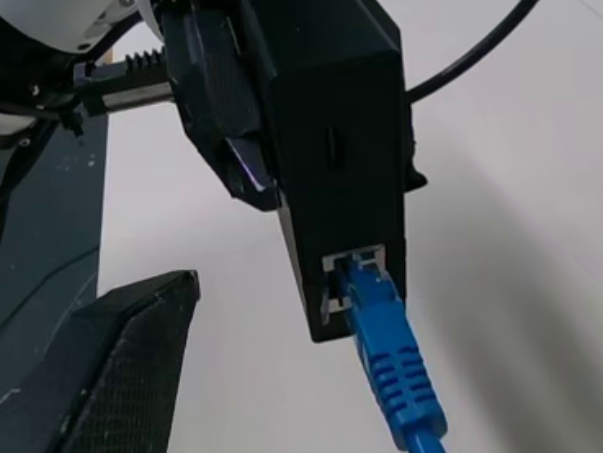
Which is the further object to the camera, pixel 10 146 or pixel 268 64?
pixel 10 146

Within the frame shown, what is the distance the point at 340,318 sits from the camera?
0.476 ft

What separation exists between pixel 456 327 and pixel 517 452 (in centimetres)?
6.5

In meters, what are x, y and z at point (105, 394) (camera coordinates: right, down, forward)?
(-0.020, 0.017, 0.068)

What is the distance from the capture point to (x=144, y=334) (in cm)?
8.0

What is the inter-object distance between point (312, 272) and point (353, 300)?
0.034 ft

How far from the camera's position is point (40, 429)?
2.44 inches

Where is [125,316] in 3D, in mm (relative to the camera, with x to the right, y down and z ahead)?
(-21, 11, 78)

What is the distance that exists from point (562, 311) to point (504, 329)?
0.028m

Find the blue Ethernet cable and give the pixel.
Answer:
[401,362]

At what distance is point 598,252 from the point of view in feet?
0.982

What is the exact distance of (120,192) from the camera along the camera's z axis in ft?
1.494

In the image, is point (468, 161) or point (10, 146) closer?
point (10, 146)

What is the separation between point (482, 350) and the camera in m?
0.285

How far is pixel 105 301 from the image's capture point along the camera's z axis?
0.087 m

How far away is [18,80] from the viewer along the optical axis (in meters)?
0.241

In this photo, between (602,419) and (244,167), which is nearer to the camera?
(244,167)
